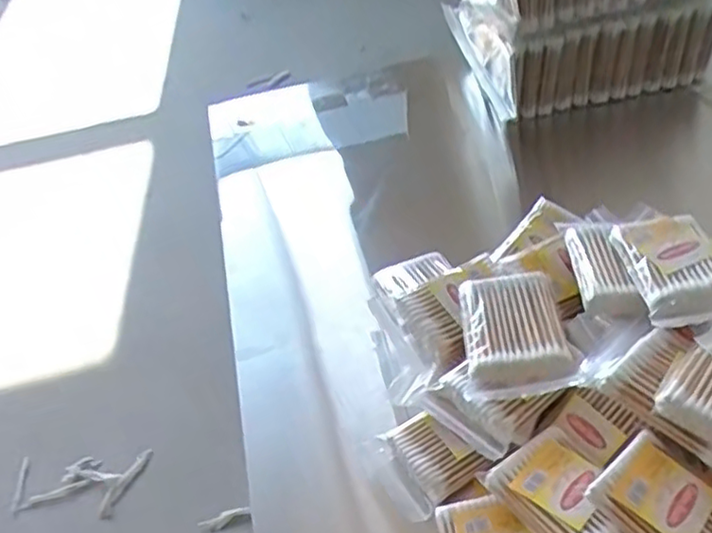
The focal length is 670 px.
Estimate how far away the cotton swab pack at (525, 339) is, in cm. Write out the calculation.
Opposite edges: (529, 271), (529, 392)
Real span: about 7.1 cm
Apparent span = 392 - 271 = 121 px
Depth = focal length * real span / apparent span = 670 * 7.1 / 121 = 39.3 cm
